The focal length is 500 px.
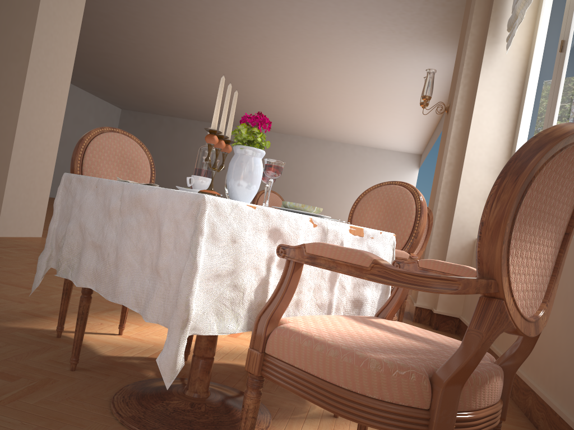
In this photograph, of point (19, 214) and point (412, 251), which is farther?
point (19, 214)

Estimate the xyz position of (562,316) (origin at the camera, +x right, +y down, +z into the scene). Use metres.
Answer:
(1.10, 0.38, 1.99)

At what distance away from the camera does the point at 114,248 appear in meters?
1.29

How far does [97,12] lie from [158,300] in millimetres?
10137

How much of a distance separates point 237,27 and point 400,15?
3.12 m

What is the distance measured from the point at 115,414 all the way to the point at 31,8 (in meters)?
4.69

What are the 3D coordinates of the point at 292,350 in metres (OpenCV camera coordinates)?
(0.01, 0.27, 1.03)

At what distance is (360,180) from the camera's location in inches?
738

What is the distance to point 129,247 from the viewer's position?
1.23m

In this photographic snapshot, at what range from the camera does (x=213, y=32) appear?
9.59m

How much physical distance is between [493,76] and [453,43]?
4494mm

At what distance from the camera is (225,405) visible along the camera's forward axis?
61.6 inches

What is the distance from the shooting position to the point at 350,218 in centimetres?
236

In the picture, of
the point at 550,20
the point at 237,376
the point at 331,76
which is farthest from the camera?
the point at 331,76

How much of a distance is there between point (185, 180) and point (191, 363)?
18894 millimetres

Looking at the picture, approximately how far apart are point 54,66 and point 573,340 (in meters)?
5.20

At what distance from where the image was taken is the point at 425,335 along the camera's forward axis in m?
1.26

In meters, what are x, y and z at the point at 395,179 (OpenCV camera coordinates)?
(4.04, -1.55, 18.50)

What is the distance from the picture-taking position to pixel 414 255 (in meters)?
2.09

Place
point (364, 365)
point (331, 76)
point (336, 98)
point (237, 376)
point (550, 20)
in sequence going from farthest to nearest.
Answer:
point (336, 98) → point (331, 76) → point (550, 20) → point (237, 376) → point (364, 365)

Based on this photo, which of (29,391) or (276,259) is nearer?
(276,259)

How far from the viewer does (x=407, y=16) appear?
292 inches

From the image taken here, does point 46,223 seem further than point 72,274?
Yes
